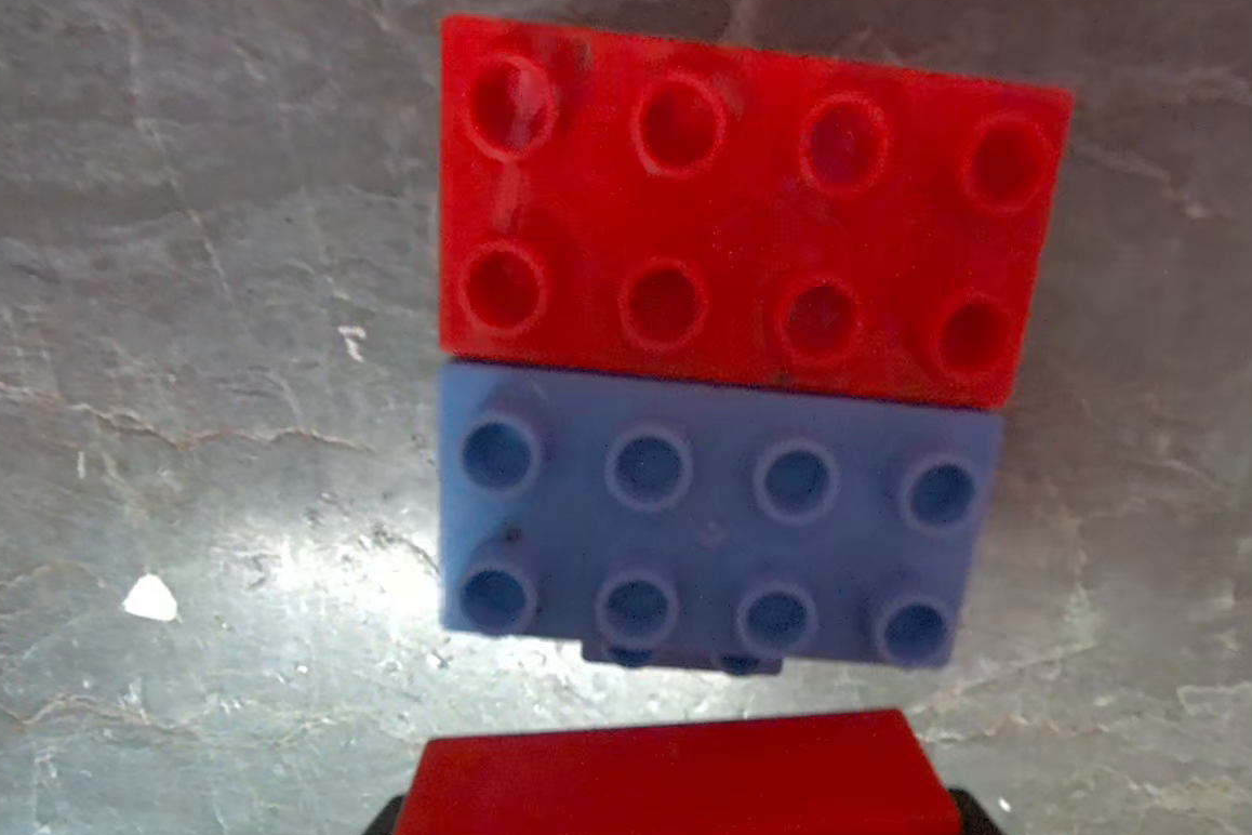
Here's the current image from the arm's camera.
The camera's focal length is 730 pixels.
1. Quick question, how long is the studded plastic rectangle seen at column 720, row 214? Use inches.
2.4 inches, roughly.
2. Give me the depth of the studded plastic rectangle seen at column 720, row 214. Use inches.
That's 2.9 inches.
